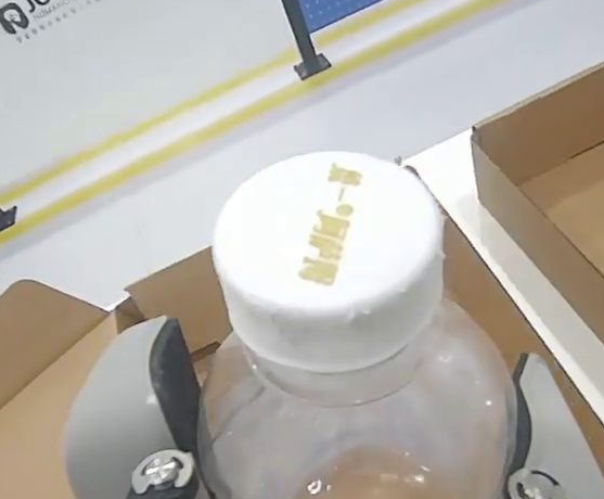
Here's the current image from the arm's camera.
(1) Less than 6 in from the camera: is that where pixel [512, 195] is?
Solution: nope
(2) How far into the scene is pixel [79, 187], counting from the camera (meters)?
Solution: ~2.246 m
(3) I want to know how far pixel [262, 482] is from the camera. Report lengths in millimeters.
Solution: ~95 mm
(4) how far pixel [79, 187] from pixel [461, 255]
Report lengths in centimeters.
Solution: ~218.7 cm
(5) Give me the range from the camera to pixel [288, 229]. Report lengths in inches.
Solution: ~3.3 in
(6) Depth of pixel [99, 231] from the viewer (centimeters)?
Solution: ~203.0 cm
